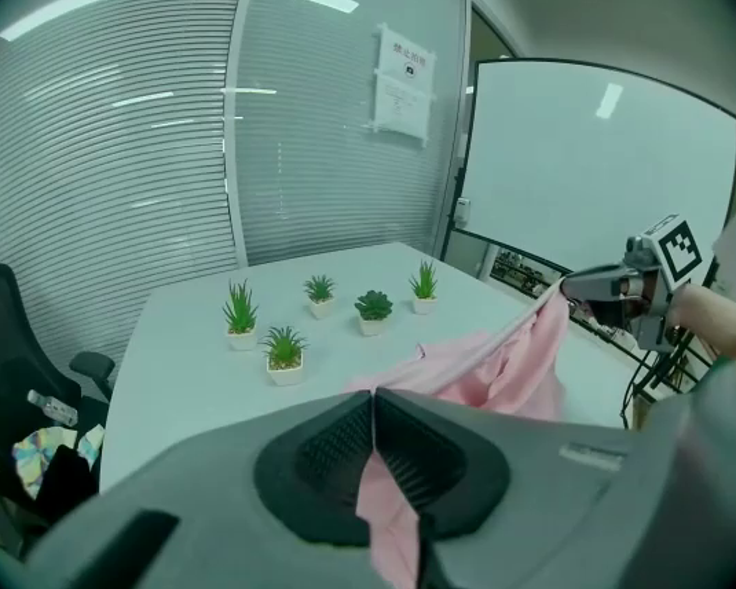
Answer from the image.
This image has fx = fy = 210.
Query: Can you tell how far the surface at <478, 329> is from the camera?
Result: 0.458m
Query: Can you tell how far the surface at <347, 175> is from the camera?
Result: 0.766m
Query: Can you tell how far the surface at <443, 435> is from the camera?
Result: 0.063m
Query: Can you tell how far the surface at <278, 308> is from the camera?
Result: 0.471m
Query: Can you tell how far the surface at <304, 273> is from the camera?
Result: 0.636m
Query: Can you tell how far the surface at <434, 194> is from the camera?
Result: 1.092m
